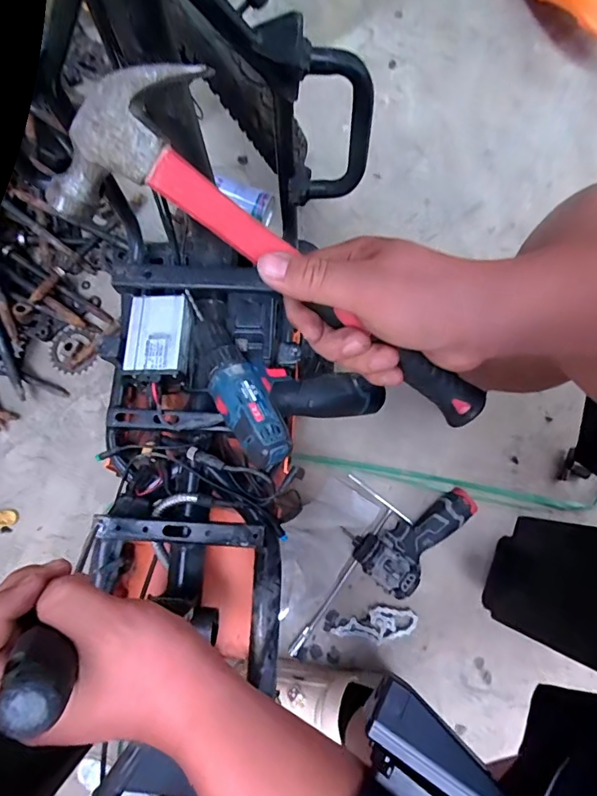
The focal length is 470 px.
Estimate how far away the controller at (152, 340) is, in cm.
56.0
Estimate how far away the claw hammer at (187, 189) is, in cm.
27.0
